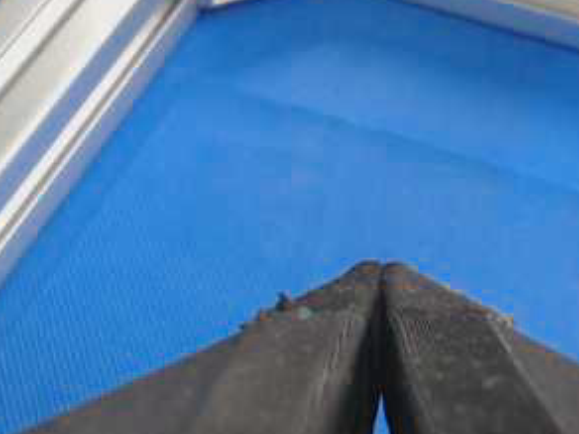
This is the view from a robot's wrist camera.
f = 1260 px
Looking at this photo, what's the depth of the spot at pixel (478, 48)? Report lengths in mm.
Estimated at 325 millimetres.
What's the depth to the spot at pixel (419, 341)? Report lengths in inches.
Approximately 4.5 inches.
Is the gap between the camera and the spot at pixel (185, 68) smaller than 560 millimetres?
Yes
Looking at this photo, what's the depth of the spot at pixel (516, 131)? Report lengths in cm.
The spot at pixel (516, 131) sits about 30.4 centimetres away.
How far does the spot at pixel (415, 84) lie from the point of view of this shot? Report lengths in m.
Roughly 0.316 metres.
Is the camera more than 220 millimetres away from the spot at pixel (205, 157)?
Yes
